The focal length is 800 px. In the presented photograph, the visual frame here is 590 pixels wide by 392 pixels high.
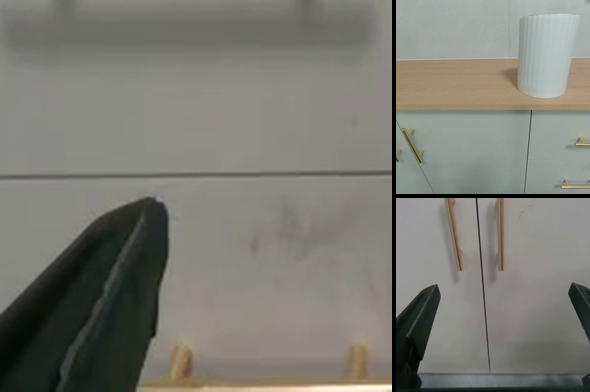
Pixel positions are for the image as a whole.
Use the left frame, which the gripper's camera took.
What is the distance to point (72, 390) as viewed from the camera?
3.70 inches

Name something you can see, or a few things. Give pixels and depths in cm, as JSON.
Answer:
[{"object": "drawer fronts", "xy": [296, 264], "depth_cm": 39.3}]

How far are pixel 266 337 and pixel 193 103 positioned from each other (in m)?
0.145

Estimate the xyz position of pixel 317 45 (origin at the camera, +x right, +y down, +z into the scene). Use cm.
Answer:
(4.9, -6.0, 32.0)

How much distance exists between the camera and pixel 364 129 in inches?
13.34

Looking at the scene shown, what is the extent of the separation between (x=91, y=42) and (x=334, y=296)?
167mm

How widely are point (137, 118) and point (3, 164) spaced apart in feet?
0.222

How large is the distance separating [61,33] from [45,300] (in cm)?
25.0

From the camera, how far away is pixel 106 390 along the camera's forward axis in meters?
0.103

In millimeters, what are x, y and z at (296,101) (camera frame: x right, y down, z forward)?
(42, -40, 337)

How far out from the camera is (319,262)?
1.277 feet

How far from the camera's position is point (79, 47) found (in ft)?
1.121

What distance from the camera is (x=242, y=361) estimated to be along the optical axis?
445 mm

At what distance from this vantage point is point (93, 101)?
0.356 metres

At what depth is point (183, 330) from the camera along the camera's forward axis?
436 millimetres
